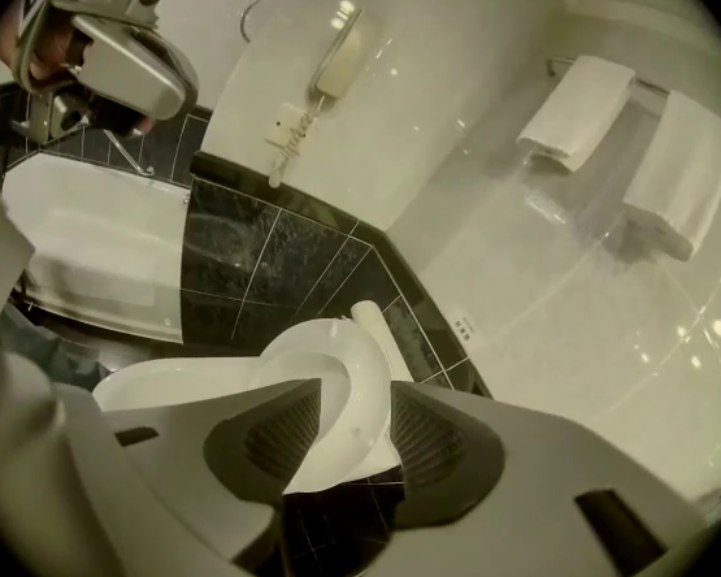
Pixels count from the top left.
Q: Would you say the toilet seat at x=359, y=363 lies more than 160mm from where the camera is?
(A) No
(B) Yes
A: (B) Yes
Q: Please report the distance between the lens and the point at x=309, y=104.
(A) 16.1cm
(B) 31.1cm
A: (B) 31.1cm
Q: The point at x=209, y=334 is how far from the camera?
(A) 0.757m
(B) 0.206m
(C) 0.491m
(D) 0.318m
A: (A) 0.757m
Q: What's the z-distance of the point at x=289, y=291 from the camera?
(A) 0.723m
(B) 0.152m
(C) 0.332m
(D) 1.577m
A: (A) 0.723m
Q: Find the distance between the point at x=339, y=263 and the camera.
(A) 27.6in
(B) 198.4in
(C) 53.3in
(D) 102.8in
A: (A) 27.6in
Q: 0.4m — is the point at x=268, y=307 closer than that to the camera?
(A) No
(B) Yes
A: (A) No
